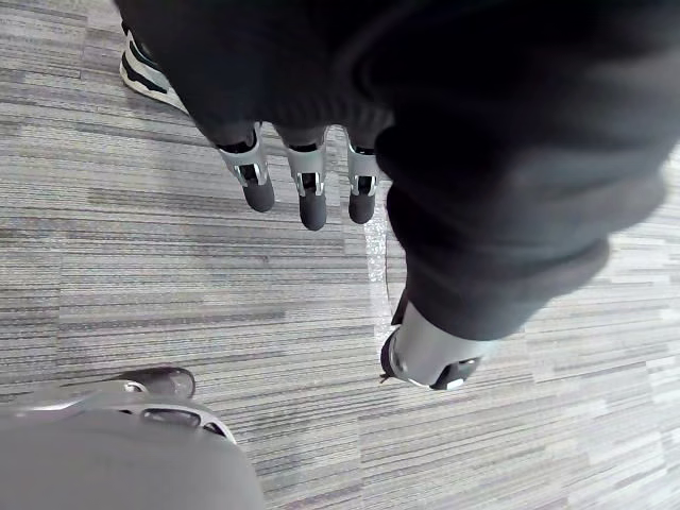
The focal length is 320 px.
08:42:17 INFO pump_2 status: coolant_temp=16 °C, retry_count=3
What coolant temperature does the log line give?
The log line gives a coolant temperature of 16 °C.
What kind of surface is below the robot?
A striped carpeted floor
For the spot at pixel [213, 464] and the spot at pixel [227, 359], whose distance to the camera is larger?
The spot at pixel [227, 359].
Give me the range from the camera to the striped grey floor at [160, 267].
19 in.
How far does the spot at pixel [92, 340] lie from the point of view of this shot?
17 in.
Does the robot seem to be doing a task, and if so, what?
No clear task; its hand is just held above the floor
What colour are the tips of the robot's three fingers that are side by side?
The fingertips are dark grey.
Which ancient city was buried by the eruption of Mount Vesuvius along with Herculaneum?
Pompeii
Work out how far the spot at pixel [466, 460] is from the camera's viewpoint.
24 in.
